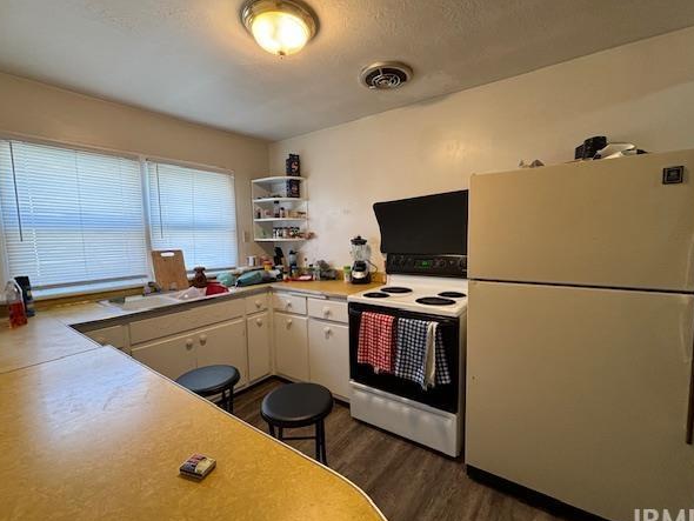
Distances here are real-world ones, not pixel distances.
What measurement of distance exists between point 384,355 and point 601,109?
1.93m

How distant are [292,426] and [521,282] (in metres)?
1.22

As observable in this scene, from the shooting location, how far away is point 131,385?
102 centimetres

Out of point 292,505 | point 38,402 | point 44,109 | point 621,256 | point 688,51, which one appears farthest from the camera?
point 44,109

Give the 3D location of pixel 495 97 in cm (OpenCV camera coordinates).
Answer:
(102, -112, 213)

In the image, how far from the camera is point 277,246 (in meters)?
3.58

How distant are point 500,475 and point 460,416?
12.3 inches

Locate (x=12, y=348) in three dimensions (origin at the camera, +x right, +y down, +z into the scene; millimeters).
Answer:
(-1488, 392, 1375)

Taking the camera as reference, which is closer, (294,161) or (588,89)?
(588,89)

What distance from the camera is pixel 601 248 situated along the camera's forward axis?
1285 mm

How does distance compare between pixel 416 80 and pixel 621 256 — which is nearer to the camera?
pixel 621 256

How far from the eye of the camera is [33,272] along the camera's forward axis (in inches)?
81.1

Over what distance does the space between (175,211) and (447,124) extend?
2419mm

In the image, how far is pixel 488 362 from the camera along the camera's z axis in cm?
157

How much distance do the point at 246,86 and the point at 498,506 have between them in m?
2.84

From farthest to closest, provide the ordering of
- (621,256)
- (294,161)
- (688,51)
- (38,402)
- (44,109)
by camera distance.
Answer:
(294,161), (44,109), (688,51), (621,256), (38,402)

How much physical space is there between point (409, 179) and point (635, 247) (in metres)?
1.59

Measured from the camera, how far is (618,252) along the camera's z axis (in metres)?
1.26

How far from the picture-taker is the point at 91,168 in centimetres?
227

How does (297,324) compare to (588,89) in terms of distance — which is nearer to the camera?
(588,89)

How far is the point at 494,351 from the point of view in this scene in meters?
1.55

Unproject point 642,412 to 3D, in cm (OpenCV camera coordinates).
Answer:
(119, 61, 124)

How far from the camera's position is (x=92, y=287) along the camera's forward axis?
2323 mm
